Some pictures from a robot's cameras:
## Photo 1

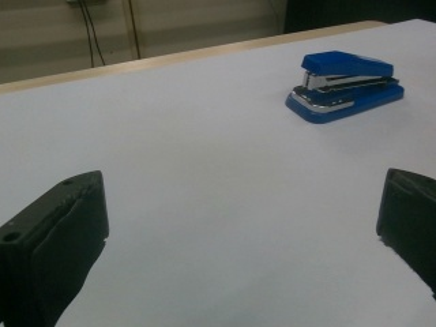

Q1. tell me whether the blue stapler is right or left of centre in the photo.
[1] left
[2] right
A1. 2

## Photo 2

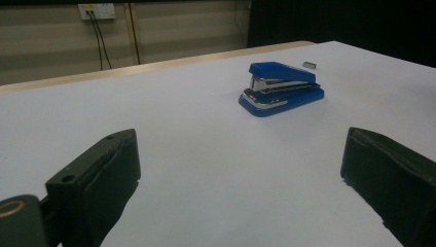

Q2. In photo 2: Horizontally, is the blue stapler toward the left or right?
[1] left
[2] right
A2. 2

